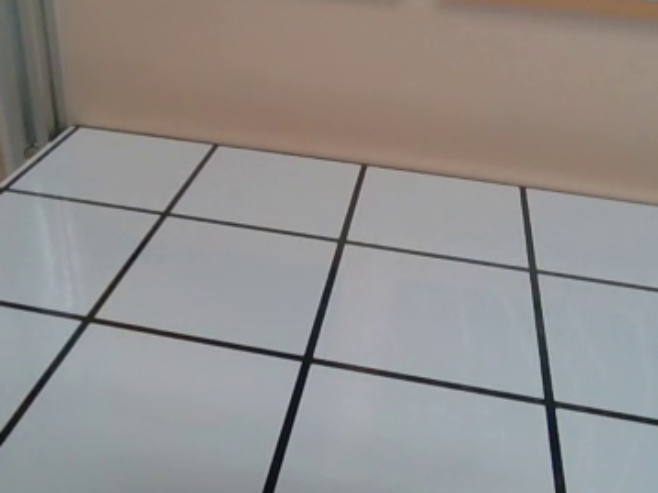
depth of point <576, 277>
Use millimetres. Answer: About 379mm
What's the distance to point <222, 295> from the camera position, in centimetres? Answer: About 34.0cm
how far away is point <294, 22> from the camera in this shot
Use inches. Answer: About 18.4in
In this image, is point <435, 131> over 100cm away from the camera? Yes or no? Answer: No
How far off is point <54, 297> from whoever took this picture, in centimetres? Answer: About 32.7cm
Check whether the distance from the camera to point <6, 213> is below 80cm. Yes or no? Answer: Yes
